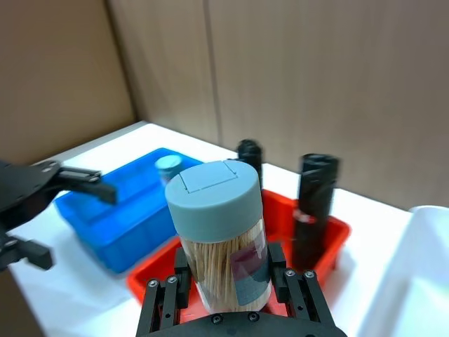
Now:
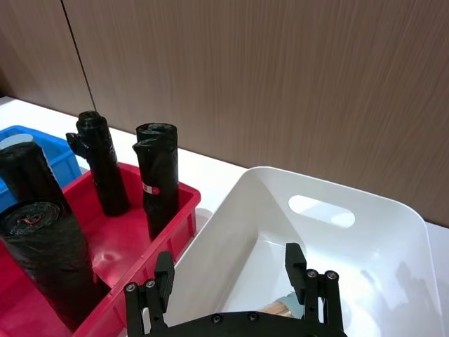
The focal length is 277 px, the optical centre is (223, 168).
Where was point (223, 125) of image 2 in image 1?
[359, 156]
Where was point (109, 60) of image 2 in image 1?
[244, 91]
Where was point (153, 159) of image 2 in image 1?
[317, 189]
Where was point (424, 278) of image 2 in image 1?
out of view
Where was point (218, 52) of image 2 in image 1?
[367, 83]
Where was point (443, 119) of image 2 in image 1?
out of view
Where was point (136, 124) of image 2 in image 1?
hidden
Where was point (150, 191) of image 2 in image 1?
[305, 219]
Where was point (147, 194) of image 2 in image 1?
[299, 222]
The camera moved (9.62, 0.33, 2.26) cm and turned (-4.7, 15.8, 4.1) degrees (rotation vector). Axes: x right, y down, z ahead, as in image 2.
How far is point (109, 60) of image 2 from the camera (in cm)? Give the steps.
Same point in image 1: (244, 91)
Lens distortion: small
Corrected for the turn = (244, 91) rotated by (4.7, -15.8, -4.1) degrees = (160, 65)
Shift in x = 160 - 109 = 51 px
Pixels from centre = 160 - 223 = -63 px
Depth = (focal length * move right - pixels from centre * move ahead) / shift = (277 * 9.62 - (-63) * 2.26) / 51 = (2664.74 - (-142.38)) / 51 = 2807.12 / 51 = 55.0 cm
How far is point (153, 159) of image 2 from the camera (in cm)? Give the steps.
Same point in image 1: (317, 189)
Lens distortion: small
Corrected for the turn = (317, 189) rotated by (4.7, -15.8, -4.1) degrees = (238, 162)
Shift in x = 238 - 153 = 85 px
Pixels from centre = 238 - 223 = 15 px
Depth = (focal length * move right - pixels from centre * move ahead) / shift = (277 * 9.62 - 15 * 2.26) / 85 = (2664.74 - 33.9) / 85 = 2630.84 / 85 = 31.0 cm
